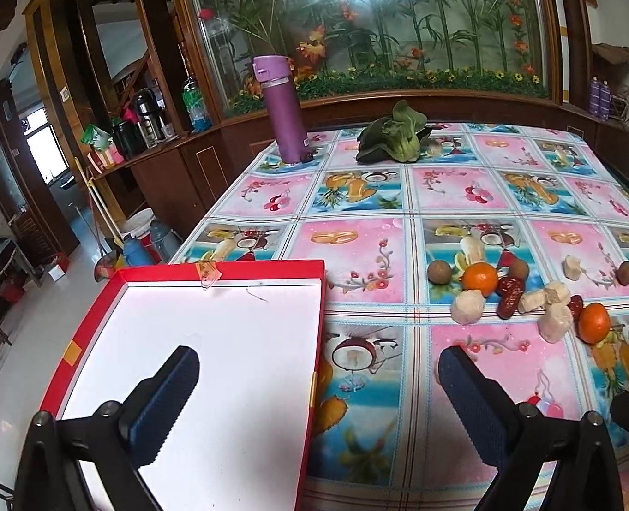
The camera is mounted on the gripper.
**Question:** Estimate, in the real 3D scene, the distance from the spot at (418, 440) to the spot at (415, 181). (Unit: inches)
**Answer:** Estimated: 14in.

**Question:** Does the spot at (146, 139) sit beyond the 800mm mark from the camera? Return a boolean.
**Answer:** True

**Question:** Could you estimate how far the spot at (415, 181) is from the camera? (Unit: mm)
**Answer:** Maybe 392mm.

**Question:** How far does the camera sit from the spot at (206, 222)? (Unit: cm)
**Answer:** Close to 40cm.

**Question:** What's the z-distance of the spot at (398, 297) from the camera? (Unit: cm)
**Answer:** Around 24cm.

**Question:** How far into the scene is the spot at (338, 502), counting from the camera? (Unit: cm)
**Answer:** I'd say 12cm.

